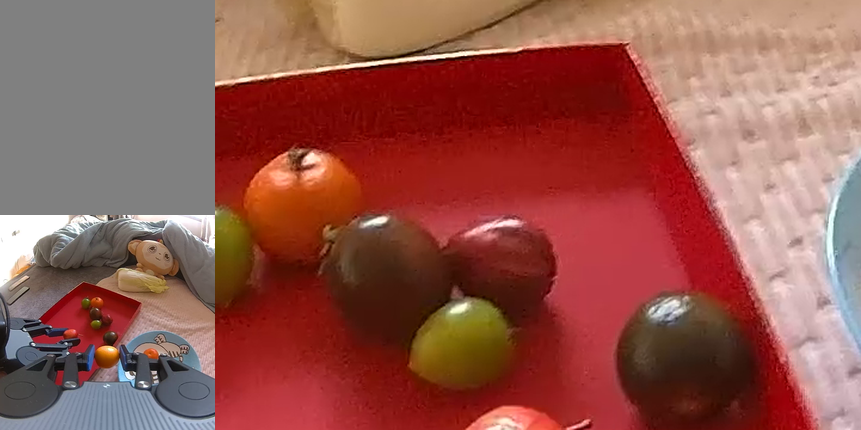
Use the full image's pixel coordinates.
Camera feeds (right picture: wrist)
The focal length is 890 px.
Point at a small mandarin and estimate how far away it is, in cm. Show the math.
Position in the image: (302, 202)
Opposite edges: (260, 249), (339, 158)
Apparent size = √((339 - 260)² + (249 - 158)²) = 121 px
Real size ≈ 4.1 cm
Distance from the camera = focal length · real size / apparent size = 890 · 4.1 / 121 = 30.2 cm
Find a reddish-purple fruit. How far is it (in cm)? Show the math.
Position in the image: (503, 268)
Opposite edges: (454, 234), (552, 288)
Apparent size = √((552 - 454)² + (288 - 234)²) = 112 px
Real size ≈ 3.4 cm
Distance from the camera = focal length · real size / apparent size = 890 · 3.4 / 112 = 27.0 cm
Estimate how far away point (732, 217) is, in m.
0.316
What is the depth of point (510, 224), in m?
0.270
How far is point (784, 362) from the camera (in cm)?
22.4
